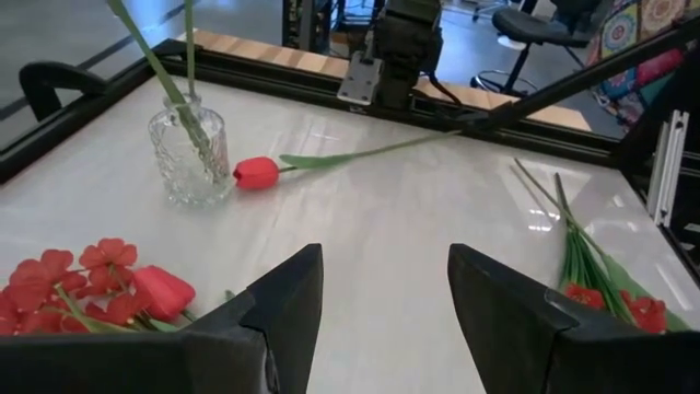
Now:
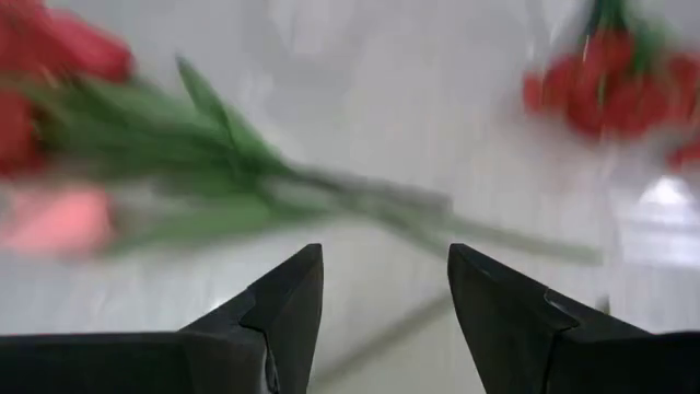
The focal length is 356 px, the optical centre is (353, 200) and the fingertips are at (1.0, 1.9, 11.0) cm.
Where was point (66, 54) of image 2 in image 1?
[146, 295]
